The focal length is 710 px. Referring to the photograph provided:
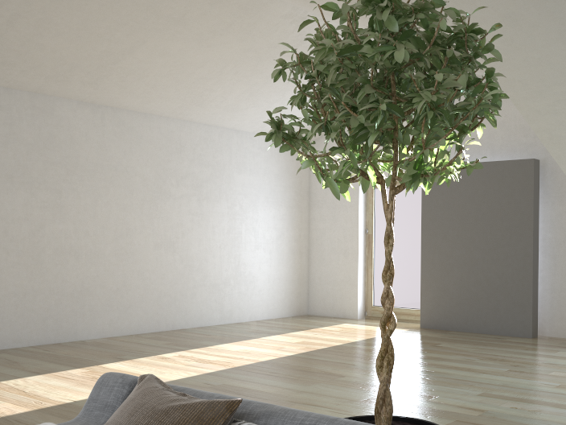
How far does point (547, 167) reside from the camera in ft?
29.4

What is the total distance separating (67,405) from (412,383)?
2703 millimetres

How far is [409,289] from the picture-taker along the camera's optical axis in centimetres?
1047

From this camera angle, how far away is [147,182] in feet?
30.0

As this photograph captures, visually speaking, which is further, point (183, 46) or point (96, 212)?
point (96, 212)

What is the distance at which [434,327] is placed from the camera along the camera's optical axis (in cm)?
959

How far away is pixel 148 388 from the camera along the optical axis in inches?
87.4

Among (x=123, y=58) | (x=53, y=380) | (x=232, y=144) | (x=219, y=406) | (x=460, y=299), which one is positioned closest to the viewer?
(x=219, y=406)

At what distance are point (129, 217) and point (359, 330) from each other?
331 cm

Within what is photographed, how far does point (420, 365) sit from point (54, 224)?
434 cm

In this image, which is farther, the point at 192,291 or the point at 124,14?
the point at 192,291

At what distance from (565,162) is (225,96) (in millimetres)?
4314

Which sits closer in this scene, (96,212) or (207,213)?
(96,212)

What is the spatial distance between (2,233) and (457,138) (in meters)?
6.52

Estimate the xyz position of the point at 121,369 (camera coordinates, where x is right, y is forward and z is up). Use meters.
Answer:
(-1.46, 6.51, -1.42)

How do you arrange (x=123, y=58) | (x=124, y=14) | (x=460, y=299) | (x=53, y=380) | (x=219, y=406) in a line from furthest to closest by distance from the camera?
(x=460, y=299) → (x=123, y=58) → (x=124, y=14) → (x=53, y=380) → (x=219, y=406)

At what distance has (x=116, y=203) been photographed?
28.9 ft

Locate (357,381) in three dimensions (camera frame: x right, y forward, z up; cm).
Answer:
(62, 590, -142)

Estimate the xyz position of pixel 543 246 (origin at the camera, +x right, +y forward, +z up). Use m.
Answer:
(3.33, 8.95, -0.44)

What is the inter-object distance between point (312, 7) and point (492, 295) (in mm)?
4336

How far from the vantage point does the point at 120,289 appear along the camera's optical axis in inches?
347

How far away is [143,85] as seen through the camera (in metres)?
8.50

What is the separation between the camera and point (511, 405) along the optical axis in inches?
198
